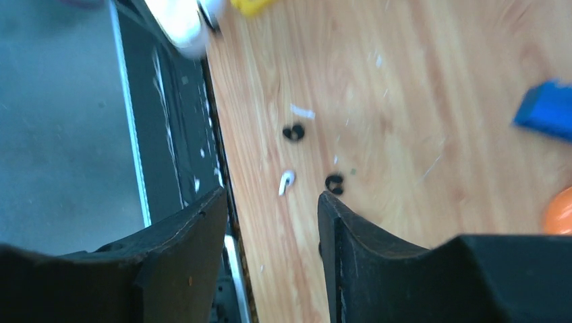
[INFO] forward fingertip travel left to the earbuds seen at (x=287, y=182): 12.7 cm.
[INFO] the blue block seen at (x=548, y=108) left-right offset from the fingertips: Right: 25.3 cm.
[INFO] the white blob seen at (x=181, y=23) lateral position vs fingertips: Left: 4.6 cm.
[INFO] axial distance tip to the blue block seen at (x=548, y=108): 12.8 cm.
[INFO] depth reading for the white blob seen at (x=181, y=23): 14.7 cm.
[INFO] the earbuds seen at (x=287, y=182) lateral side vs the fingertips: Right.
